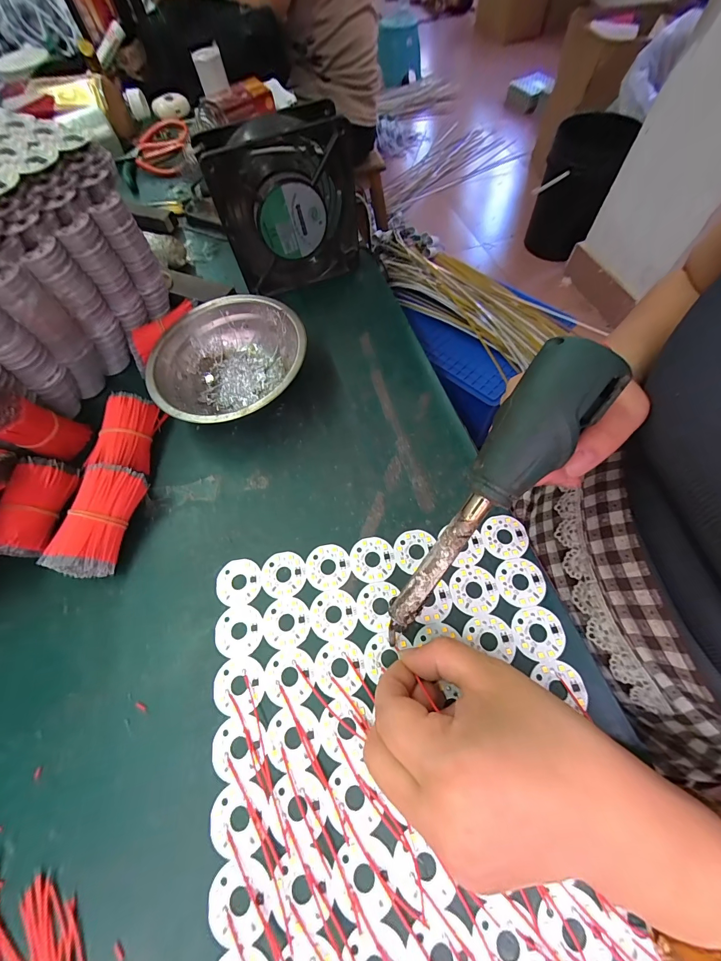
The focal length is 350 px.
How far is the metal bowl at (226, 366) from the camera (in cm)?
29.3
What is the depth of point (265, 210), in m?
0.29
